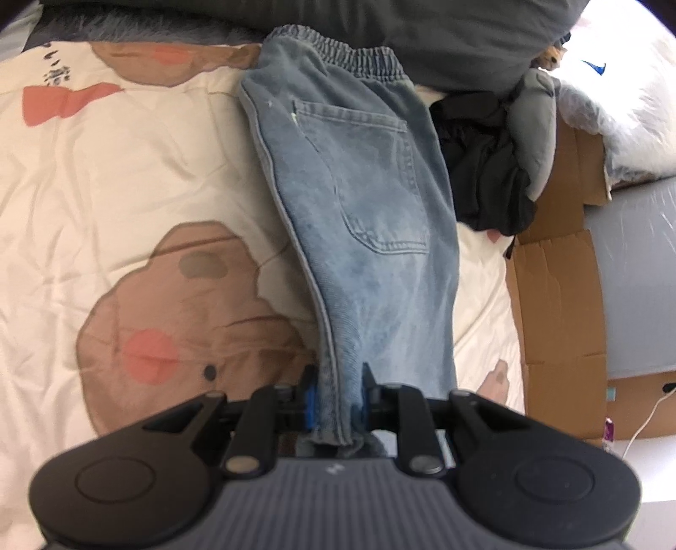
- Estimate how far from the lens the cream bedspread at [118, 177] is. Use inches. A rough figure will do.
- It's 6 in away.
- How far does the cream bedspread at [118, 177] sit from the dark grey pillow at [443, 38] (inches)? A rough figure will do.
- Somewhere around 15 in.
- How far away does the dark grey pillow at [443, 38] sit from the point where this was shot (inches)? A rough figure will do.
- Roughly 11 in.
